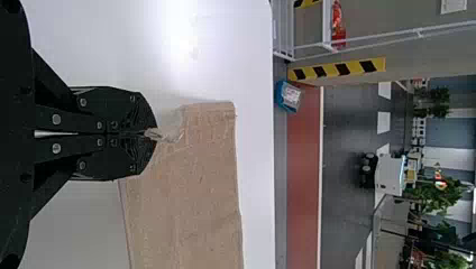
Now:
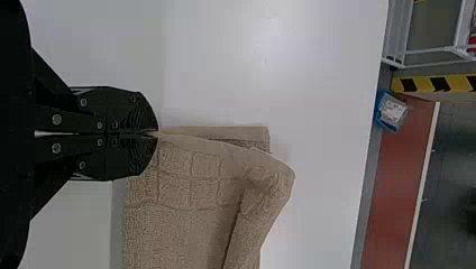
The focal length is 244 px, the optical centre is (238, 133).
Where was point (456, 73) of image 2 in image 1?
[328, 63]
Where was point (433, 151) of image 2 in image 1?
[325, 126]
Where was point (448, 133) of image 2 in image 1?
[332, 111]
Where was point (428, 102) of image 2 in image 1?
[315, 87]
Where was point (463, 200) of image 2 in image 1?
[349, 161]
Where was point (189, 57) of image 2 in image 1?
[156, 44]
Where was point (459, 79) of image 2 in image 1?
[331, 66]
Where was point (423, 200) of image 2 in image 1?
[323, 166]
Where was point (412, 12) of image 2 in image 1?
[293, 16]
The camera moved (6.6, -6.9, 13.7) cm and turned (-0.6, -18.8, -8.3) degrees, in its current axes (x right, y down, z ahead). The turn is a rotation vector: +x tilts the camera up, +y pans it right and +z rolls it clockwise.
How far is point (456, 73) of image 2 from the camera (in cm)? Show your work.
Match in image 1: (328, 63)
Lens distortion: small
Corrected for the turn = (328, 63) rotated by (0.6, 18.8, 8.3) degrees = (449, 68)
Disparity in x = 449 − 456 = -7 px, too small to triangulate
Depth by eye ≈ 149.8 cm
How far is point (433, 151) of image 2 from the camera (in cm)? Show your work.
Match in image 1: (325, 126)
Lens distortion: small
Corrected for the turn = (325, 126) rotated by (0.6, 18.8, 8.3) degrees = (432, 144)
Disparity in y = 144 − 151 = -7 px, too small to triangulate
Depth by eye ≈ 244.4 cm
